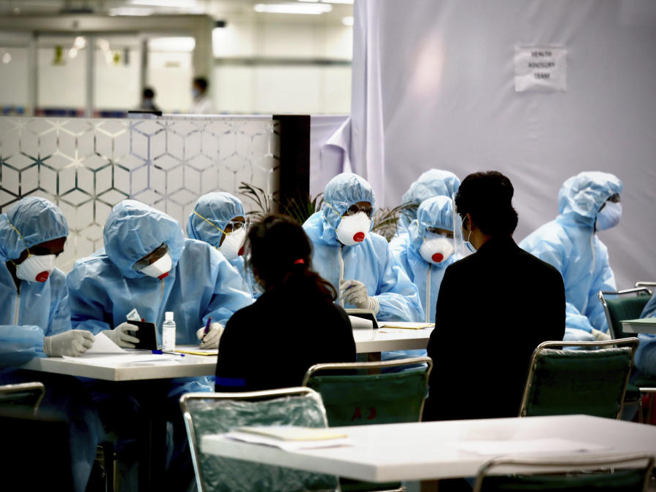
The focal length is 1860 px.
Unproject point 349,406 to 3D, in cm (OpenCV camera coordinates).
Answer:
(6, 48, 554)

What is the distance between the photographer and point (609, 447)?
4.19m

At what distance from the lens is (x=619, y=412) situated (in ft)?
22.1

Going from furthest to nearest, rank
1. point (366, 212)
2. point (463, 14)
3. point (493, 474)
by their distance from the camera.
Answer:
1. point (463, 14)
2. point (366, 212)
3. point (493, 474)

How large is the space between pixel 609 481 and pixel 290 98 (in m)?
1.42

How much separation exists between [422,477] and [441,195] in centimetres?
908

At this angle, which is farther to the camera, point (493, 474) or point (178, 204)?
point (178, 204)

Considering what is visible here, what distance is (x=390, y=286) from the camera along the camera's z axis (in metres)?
10.1

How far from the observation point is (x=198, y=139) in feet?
36.8

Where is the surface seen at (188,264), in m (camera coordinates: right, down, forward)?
(-0.62, 0.08, 8.32)

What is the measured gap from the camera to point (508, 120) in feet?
48.7

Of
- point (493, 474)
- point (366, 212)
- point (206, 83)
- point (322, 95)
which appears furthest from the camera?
point (366, 212)

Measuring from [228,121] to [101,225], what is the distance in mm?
1247

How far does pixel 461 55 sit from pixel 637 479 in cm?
1108

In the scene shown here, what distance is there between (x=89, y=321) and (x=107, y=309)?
0.50 ft

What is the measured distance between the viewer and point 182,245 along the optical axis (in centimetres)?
791

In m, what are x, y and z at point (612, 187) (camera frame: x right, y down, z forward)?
(1.90, -0.39, 12.38)

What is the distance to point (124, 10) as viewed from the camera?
2.91 metres

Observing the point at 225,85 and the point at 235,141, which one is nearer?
the point at 225,85

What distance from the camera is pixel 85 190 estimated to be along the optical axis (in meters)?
10.5

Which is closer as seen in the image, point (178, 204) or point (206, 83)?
point (206, 83)

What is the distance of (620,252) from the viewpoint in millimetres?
14977

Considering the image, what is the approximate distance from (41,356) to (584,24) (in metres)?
8.91
